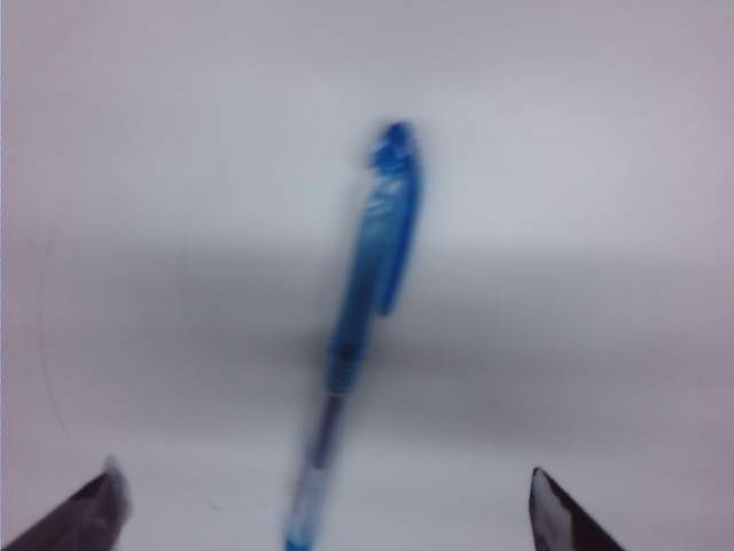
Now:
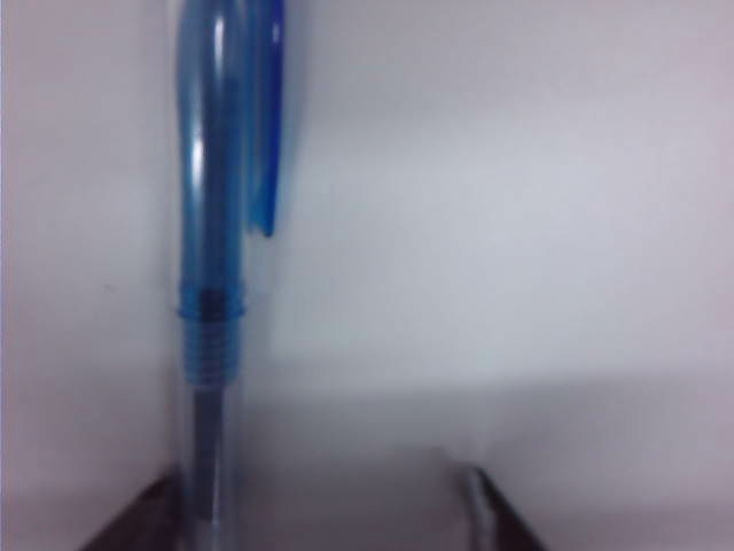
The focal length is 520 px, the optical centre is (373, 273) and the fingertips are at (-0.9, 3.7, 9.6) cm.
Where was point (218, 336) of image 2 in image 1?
[347, 368]
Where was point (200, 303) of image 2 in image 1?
[340, 349]
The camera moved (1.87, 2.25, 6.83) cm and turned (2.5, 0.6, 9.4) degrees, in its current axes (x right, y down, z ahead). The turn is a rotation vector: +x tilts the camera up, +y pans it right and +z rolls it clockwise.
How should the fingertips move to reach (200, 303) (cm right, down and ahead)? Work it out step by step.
Match in image 1: (340, 349)
Lens distortion: small
Without the rotation = (340, 349) rotated by (-2.5, -0.6, -9.4) degrees = (349, 377)
Disparity in x = 349 − 200 = 149 px
Pixels from centre = 349 − 373 = -24 px
Depth = (focal length × move right − pixels from centre × move ahead) / disparity = (520 × 1.87 − (-24) × 6.83) / 149 = (972.4 − (-163.92)) / 149 = 1136.32 / 149 = 7.6 cm
Right of the camera = (x − centre x) × depth / focal length = (200 − 373) × 7.6 / 520 = -2.5 cm
Down from the camera = (y − centre y) × depth / focal length = (303 − 273) × 7.6 / 520 = 0.4 cm
From the fingertips = (right, down, depth) − fingertips = (-2.5, 0.4, 7.6) − (-0.9, 3.7, 9.6) = (-1.6, -3.3, -2.0) cm
Is that point where the fingertips would close? no
